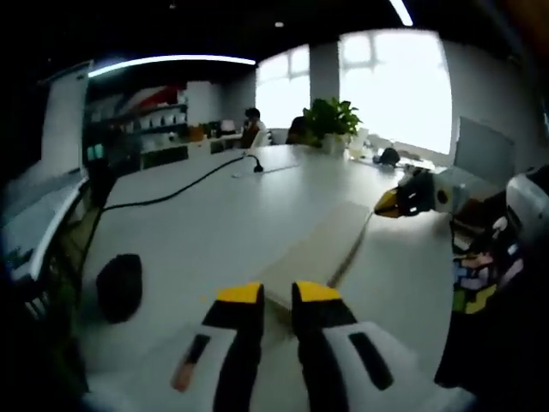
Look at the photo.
Input: Please report the distance between the lens and pixel (342, 157).
A: 2051 mm
B: 983 mm
Output: B
Input: How far is pixel (355, 305) from me, looking through this camera?
A: 646 mm
B: 149 mm
C: 310 mm
Output: B
Input: Now determine: pixel (232, 55) or pixel (342, 90), which is farther from the camera?
A: pixel (232, 55)
B: pixel (342, 90)
Output: A
